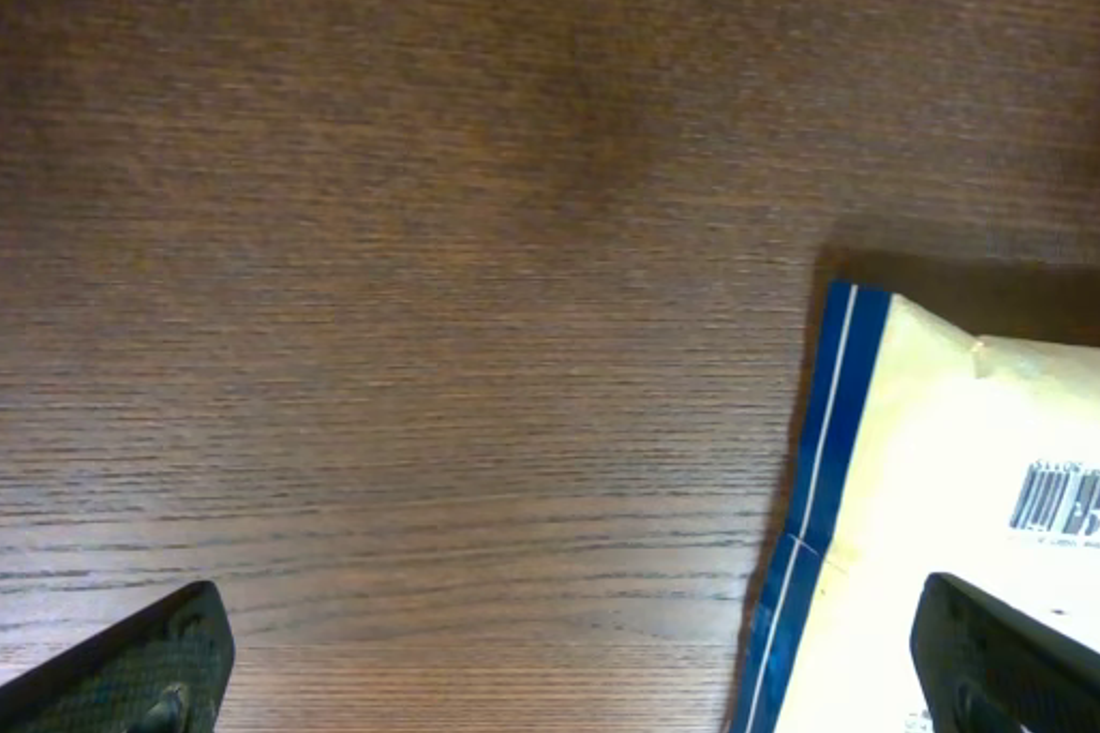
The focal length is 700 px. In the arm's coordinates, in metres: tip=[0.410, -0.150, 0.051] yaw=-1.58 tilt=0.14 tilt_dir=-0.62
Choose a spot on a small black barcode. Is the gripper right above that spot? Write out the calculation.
Small black barcode: pixel (1081, 500)
Spot straight below the gripper: (551, 431)
Offset right in the image ≈ 0.109 m
Offset up in the image ≈ -0.009 m
Image right, in the arm's axes = (cos(yaw), sin(yaw)) = (cos(-1.58), sin(-1.58)) = (-0.009, -1.000)
Image up, in the arm's axes = (-sin(yaw), cos(yaw)) = (1.000, -0.009)
Move = offset right × image right + offset up × image up = 0.109 × (-0.009, -1.000) + (-0.009) × (1.000, -0.009) = (-0.010, -0.109) m
Goal = tip + move = (0.410, -0.150) + (-0.010, -0.109) = (0.400, -0.259) m
Length of the move = √((-0.010)² + (-0.109)²) = 0.109 m
Lined up (within 0.02 m)? 0.109 ≥ 0.02, so no
